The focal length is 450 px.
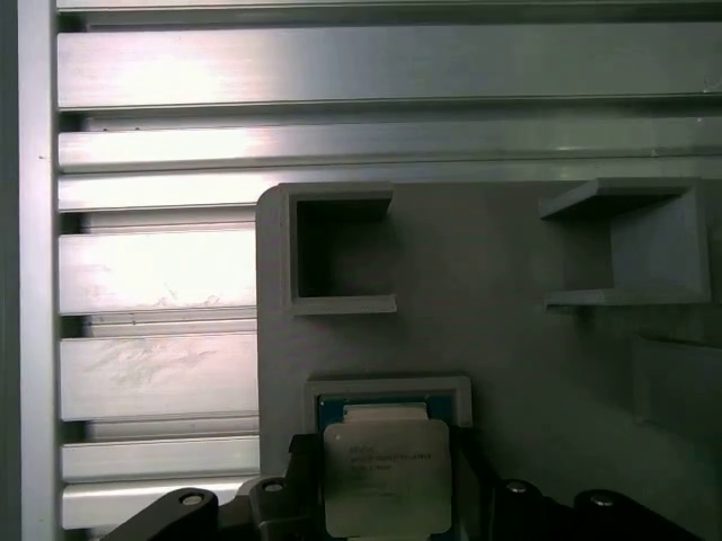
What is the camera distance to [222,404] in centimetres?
17.0

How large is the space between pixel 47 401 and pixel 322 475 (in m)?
0.110

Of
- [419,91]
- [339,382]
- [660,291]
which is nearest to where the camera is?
[660,291]

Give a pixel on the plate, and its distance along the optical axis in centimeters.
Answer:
(508, 372), 16.7 centimeters

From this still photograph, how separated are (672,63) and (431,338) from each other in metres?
0.151

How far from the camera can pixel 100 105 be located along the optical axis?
173 mm

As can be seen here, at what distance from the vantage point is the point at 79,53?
173 millimetres

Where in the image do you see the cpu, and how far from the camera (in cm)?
(387,473), 14.6 cm

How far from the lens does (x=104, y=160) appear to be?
0.173 metres

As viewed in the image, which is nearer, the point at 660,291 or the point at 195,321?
the point at 660,291

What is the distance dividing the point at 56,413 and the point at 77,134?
10.7 centimetres

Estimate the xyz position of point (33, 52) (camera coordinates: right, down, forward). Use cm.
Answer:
(-12.7, -8.7, 17.3)

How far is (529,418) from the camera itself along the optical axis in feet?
0.546

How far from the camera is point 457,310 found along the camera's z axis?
0.548 feet

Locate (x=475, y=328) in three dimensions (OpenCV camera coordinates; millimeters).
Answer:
(44, 20, 167)

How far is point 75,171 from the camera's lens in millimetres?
173

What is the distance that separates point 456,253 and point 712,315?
103 mm

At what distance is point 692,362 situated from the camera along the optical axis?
0.143 meters
